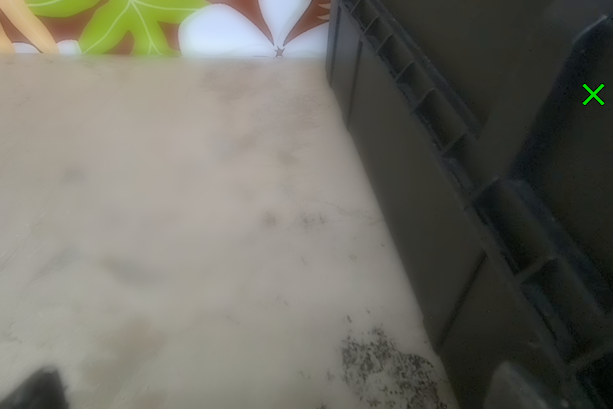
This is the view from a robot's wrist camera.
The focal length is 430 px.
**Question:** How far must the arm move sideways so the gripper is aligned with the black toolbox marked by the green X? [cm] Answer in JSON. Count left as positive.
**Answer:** {"left_cm": -9.0}

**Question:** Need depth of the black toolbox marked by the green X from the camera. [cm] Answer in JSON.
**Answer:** {"answer_cm": 12.3}

